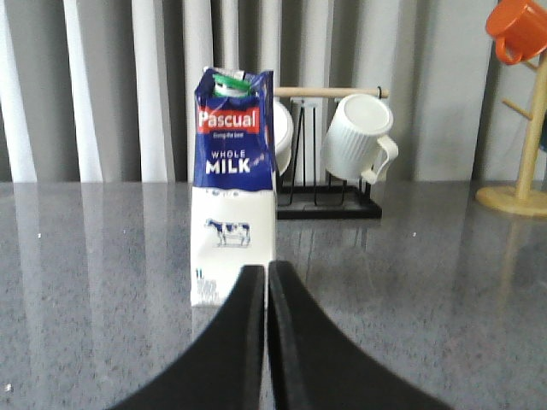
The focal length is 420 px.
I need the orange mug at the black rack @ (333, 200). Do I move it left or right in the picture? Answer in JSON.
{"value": "left"}
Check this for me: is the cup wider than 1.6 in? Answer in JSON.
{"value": true}
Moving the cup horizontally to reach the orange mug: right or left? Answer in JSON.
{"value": "right"}
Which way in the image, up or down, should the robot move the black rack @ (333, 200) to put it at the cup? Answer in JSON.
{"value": "up"}
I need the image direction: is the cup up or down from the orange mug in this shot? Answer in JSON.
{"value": "down"}
